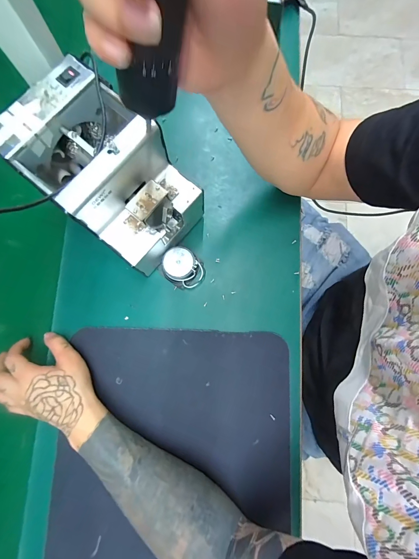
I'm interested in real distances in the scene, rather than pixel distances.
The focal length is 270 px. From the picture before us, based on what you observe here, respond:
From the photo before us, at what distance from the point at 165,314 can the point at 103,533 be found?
1.027ft

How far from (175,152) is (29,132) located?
0.667 feet

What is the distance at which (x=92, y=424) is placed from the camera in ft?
1.00

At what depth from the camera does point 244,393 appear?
358mm

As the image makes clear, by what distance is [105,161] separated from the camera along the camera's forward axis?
0.844 feet

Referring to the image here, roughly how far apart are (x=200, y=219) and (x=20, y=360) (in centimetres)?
29.7

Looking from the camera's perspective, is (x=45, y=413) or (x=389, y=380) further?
(x=45, y=413)

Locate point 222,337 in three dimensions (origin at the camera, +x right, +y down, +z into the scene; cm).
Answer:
(1.9, 8.0, 36.8)

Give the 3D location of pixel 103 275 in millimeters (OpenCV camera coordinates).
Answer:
(-156, -6, 394)

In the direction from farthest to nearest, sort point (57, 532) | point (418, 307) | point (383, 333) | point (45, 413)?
point (57, 532)
point (45, 413)
point (383, 333)
point (418, 307)

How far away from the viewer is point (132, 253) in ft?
1.02

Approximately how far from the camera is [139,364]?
1.195 ft

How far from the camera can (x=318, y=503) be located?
3.311 ft

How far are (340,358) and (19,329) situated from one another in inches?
45.18

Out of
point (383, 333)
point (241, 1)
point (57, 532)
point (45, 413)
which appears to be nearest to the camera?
point (241, 1)

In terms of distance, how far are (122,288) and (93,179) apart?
0.568 ft

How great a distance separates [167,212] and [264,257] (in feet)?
0.52

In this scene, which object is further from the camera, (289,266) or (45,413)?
(289,266)

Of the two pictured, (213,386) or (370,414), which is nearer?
(370,414)

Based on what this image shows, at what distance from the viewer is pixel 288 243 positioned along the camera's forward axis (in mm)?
393

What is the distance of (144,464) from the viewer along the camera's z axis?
11.71 inches

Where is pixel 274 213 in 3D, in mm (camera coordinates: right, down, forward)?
(98, -99, 402)

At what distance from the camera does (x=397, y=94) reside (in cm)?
129.4
